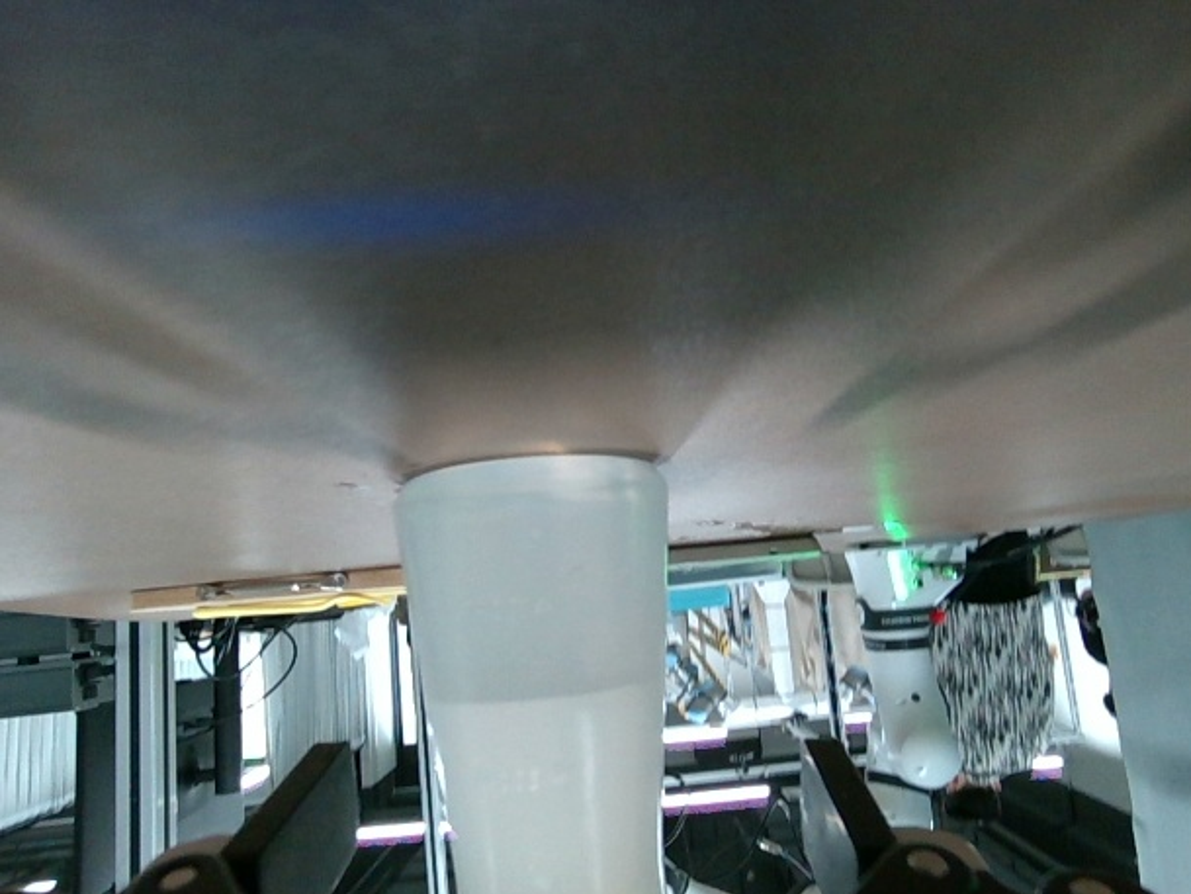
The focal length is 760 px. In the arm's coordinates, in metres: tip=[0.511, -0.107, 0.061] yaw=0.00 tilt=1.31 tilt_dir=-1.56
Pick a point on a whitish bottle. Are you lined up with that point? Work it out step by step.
Whitish bottle: at (538, 703)
Spot straight below the gripper: (572, 630)
Error right in the image: about -0.009 m
Error up in the image: about -0.003 m
Image right, in the arm's axes = (cos(yaw), sin(yaw)) = (cos(0.00), sin(0.00)) = (1.000, 0.000)
Image up, in the arm's axes = (-sin(yaw), cos(yaw)) = (0.000, 1.000)
Move = error right * image right + error up * image up = -0.009 * (1.000, 0.000) + (-0.003) * (0.000, 1.000) = (-0.009, -0.003) m
New position = tip + move = (0.511, -0.107) + (-0.009, -0.003) = (0.502, -0.110) m
Length of the move = sqrt((-0.009)^2 + (-0.003)^2) = 0.009 m
Lined up (within 0.02 m)? 0.009 < 0.02, so yes
